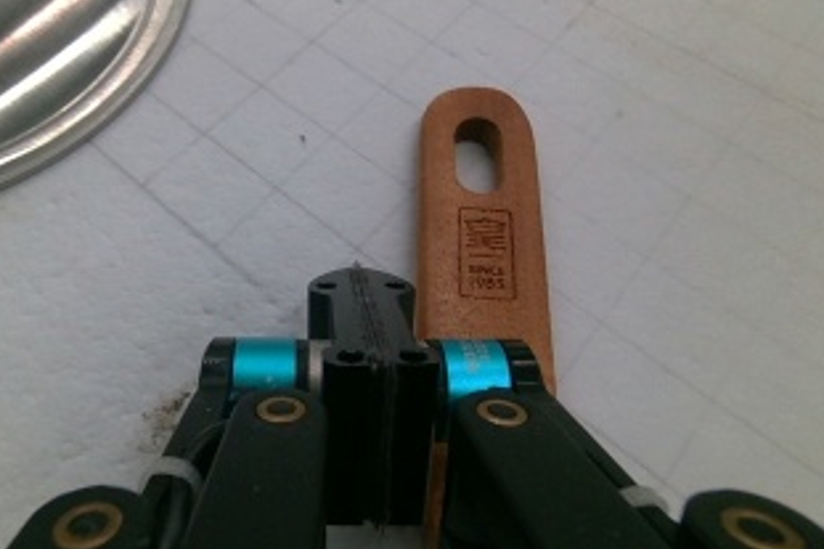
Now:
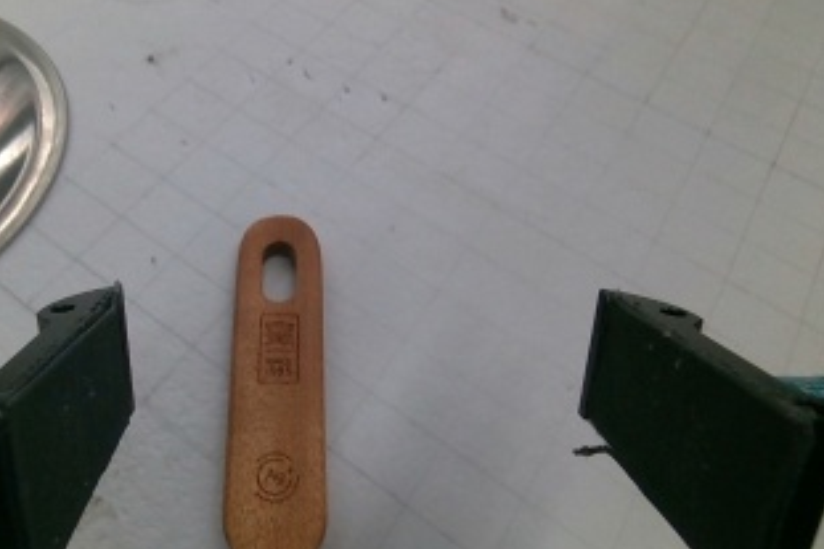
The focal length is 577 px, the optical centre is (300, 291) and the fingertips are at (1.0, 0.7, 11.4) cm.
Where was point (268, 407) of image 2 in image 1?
[476, 328]
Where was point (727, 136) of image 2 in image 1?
out of view
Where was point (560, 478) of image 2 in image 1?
out of view
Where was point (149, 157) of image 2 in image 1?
[294, 16]
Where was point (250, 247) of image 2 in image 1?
[438, 123]
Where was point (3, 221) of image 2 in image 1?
[114, 82]
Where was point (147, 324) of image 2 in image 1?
[296, 217]
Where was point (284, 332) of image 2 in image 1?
[492, 233]
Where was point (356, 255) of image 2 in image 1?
[572, 146]
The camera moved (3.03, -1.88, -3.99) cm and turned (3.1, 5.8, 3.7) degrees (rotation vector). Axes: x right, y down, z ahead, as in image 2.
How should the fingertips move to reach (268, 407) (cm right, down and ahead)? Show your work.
Match in image 1: (476, 328)
Lens distortion: small
With the camera's turn undone = (476, 328) rotated by (-3.1, -5.8, -3.7) degrees = (417, 349)
Disparity in x = 417 - 268 = 149 px
Pixels from centre = 417 - 300 = 117 px
Depth = (focal length × move right - pixels from centre × move ahead) / disparity = (577 × 3.03 - 117 × (-3.99)) / 149 = (1748.31 - (-466.83)) / 149 = 2215.14 / 149 = 14.9 cm
Right of the camera = (x - centre x) × depth / focal length = (268 - 300) × 14.9 / 577 = -0.8 cm
Down from the camera = (y - centre y) × depth / focal length = (407 - 291) × 14.9 / 577 = 3.0 cm
Offset = (right, down, depth) - fingertips = (-0.8, 3.0, 14.9) - (1.0, 0.7, 11.4) = (-1.8, 2.3, 3.5) cm
Is that point where the fingertips would close? no
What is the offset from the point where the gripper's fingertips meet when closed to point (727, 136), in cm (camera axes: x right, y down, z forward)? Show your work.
Match in image 1: out of view, so can't triangulate
Estimated depth ≈ 21.1 cm
Right of the camera ≈ 15.8 cm
Down from the camera ≈ -5.7 cm
Offset = (right, down, depth) - fingertips = (15.8, -5.7, 21.1) - (1.0, 0.7, 11.4) = (14.8, -6.4, 9.7) cm
Is that point where the fingertips would close? no
